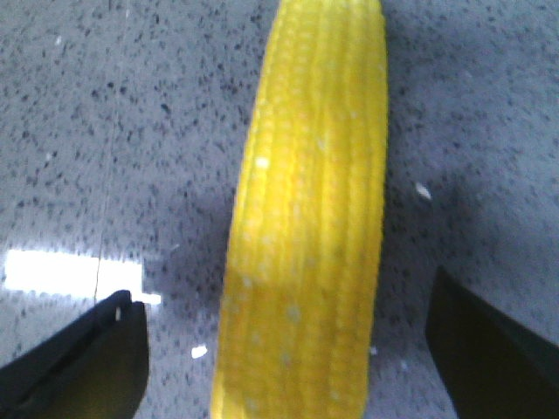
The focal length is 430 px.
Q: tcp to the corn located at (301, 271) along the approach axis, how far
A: 1.2 cm
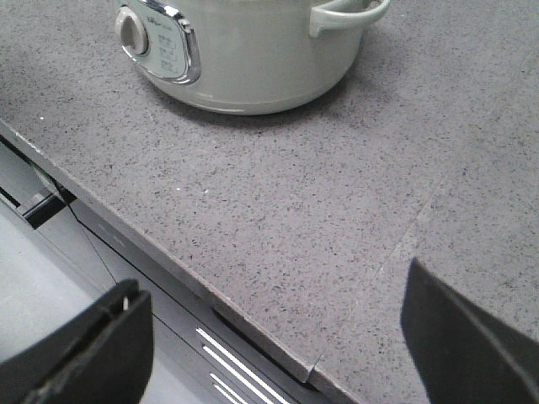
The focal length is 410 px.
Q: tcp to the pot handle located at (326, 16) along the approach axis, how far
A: 24.2 cm
